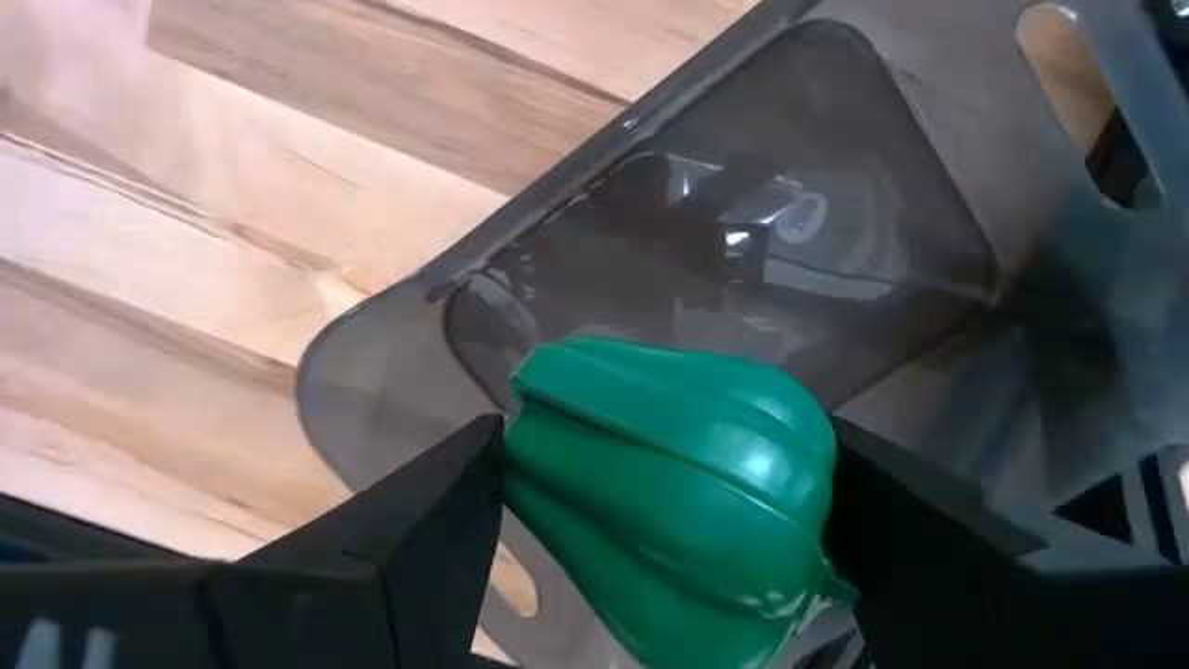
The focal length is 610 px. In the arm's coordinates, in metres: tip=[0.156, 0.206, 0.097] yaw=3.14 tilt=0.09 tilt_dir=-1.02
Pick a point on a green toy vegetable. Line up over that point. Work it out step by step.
Green toy vegetable: at (671, 472)
Spot straight below the gripper: (664, 438)
Error right in the picture: about 0.000 m
Error up in the picture: about 0.007 m (measured parallel to the ground, though from here the point appears below the landing spot)
Picture right, in the arm's axes = (cos(yaw), sin(yaw)) = (cos(3.14), sin(3.14)) = (-1.000, 0.002)
Picture up, in the arm's axes = (-sin(yaw), cos(yaw)) = (-0.002, -1.000)
Move = error right * picture right + error up * picture up = 0.000 * (-1.000, 0.002) + 0.007 * (-0.002, -1.000) = (0.000, -0.007) m
Goal = tip + move = (0.156, 0.206) + (0.000, -0.007) = (0.156, 0.199) m
Length of the move = sqrt(0.000^2 + (-0.007)^2) = 0.007 m
Already lined up (within 0.02 m)? 0.007 < 0.02, so yes
